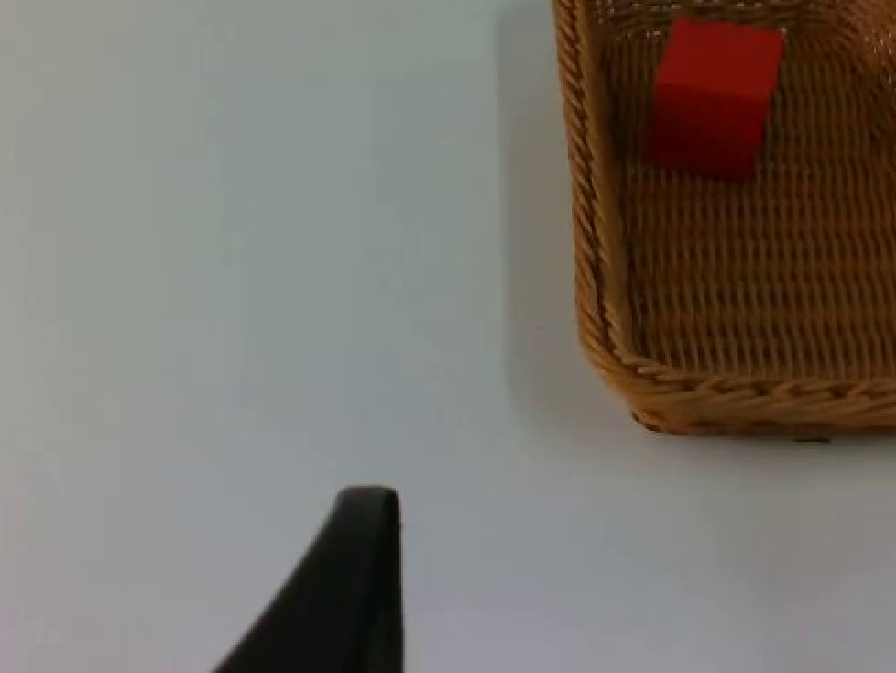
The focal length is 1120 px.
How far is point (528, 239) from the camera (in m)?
0.520
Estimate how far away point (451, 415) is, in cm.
45.8
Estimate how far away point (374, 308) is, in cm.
49.3
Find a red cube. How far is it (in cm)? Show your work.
Pixel: (721, 66)
Endpoints: (698, 171), (727, 22)
Size in pixels = √((727 − 698)² + (171 − 22)²) = 152 px
Actual size ≈ 6.8 cm
Depth = focal length × actual size / size in pixels = 1120 × 6.8 / 152 = 50.1 cm
